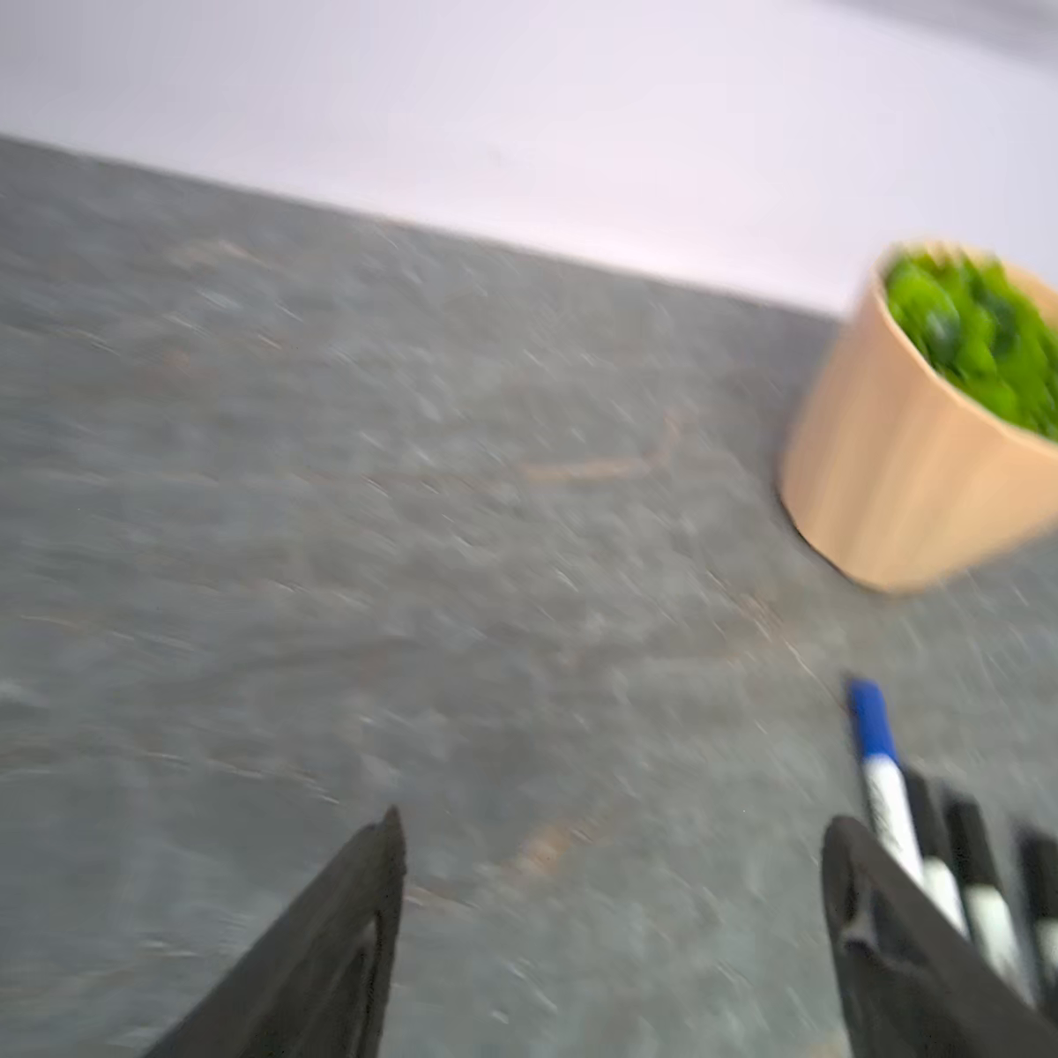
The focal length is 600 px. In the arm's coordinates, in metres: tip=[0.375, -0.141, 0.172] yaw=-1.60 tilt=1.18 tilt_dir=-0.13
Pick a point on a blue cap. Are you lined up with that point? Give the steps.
Blue cap: pixel (876, 743)
Where the gripper would land, going straight down: (496, 971)
Gap right in the picture ≈ 0.162 m
Gap up in the picture ≈ 0.078 m
Picture right, in the arm's axes = (cos(yaw), sin(yaw)) = (cos(-1.60), sin(-1.60)) = (-0.029, -1.000)
Picture up, in the arm's axes = (-sin(yaw), cos(yaw)) = (1.000, -0.029)
Move = gap right * picture right + gap up * picture up = 0.162 * (-0.029, -1.000) + 0.078 * (1.000, -0.029) = (0.073, -0.164) m
Goal = tip + move = (0.375, -0.141) + (0.073, -0.164) = (0.448, -0.305) m
Distance to move = sqrt(0.073^2 + (-0.164)^2) = 0.180 m
Lined up (within 0.02 m)? 0.180 >= 0.02, so no
